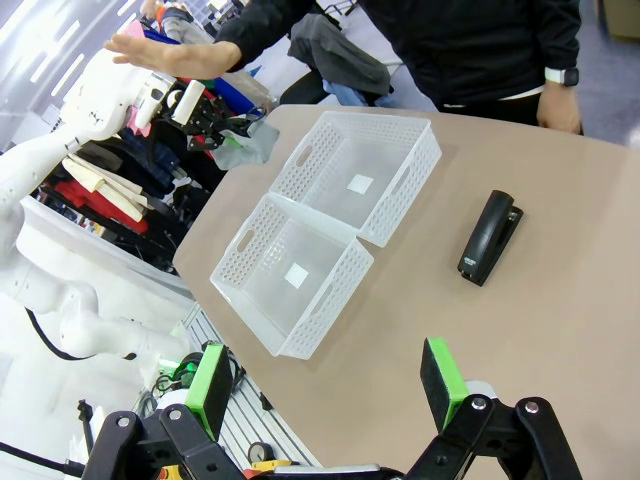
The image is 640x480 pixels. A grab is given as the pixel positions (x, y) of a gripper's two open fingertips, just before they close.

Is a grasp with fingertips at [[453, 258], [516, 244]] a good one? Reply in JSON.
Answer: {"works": true}

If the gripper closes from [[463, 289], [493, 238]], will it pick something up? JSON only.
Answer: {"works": false, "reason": "finger_hits_object"}

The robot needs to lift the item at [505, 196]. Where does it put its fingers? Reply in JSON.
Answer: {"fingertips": [[466, 233], [510, 259]]}

